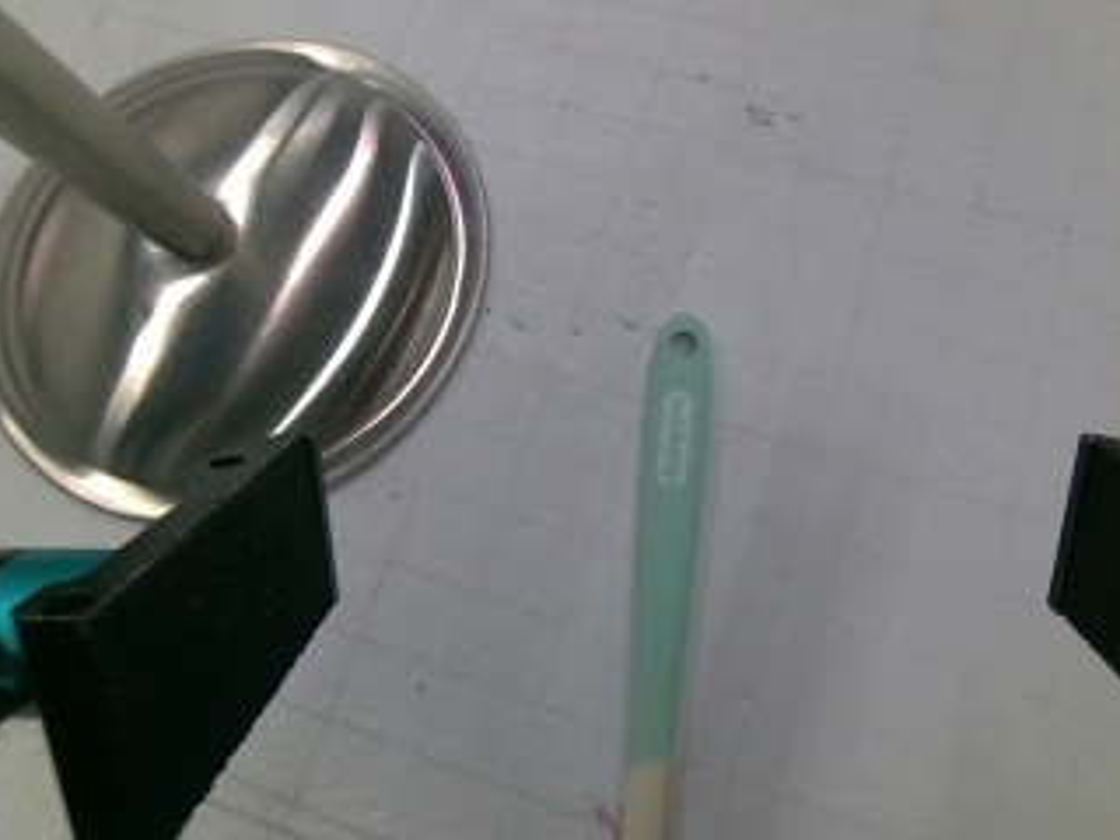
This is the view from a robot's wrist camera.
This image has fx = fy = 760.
true width of the teal handle at x=666, y=509:
15 millimeters
the teal handle at x=666, y=509 z distance from camera:
188 millimeters
physical length of the teal handle at x=666, y=509:
109 millimeters
